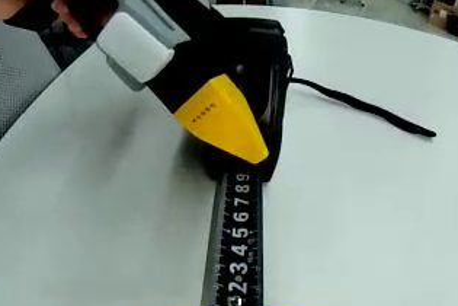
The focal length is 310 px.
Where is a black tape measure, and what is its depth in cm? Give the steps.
Location: (233, 255)
Edges: (208, 255), (260, 254)
Apparent span = √((260 − 208)² + (255 − 254)²) = 52 px
Real span ≈ 2.5 cm
Depth = focal length × real span ÷ apparent span = 310 × 2.5 ÷ 52 = 14.9 cm
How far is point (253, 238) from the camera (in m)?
0.149
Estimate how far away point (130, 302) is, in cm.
13.3
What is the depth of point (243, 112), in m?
0.148
